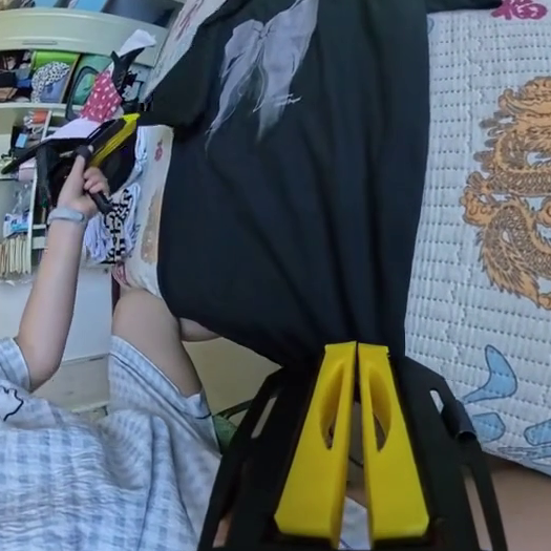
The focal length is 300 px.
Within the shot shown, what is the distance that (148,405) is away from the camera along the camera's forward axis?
0.413m

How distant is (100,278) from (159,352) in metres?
2.624

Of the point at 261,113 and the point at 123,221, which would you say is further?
the point at 123,221

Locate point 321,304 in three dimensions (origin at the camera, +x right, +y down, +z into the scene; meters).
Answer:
(0.038, 0.024, 0.246)

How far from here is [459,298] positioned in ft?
0.512

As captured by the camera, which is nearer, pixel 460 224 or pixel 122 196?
pixel 460 224

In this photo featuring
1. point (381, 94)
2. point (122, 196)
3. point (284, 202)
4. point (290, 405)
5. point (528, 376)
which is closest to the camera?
point (290, 405)

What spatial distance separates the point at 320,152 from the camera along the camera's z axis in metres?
0.251

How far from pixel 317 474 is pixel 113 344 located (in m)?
0.554

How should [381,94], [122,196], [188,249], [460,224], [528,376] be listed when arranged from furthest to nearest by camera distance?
[122,196] → [188,249] → [381,94] → [460,224] → [528,376]

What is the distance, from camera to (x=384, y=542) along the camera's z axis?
41mm

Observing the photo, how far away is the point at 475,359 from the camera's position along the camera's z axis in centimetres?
14.4

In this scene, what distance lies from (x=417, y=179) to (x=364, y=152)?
0.052 meters

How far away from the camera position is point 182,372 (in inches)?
18.47

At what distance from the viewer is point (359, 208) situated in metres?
0.220

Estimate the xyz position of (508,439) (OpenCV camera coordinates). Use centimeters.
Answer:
(14.3, 9.6, 12.4)

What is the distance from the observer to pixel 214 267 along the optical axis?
386 millimetres

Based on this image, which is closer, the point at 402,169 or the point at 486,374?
the point at 486,374

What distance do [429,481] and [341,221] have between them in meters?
0.203

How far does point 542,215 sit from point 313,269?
17.6 cm

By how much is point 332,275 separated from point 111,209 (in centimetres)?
64.7

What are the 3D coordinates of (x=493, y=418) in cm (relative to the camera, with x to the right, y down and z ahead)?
(13.3, 8.3, 13.1)

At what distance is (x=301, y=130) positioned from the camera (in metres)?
0.271
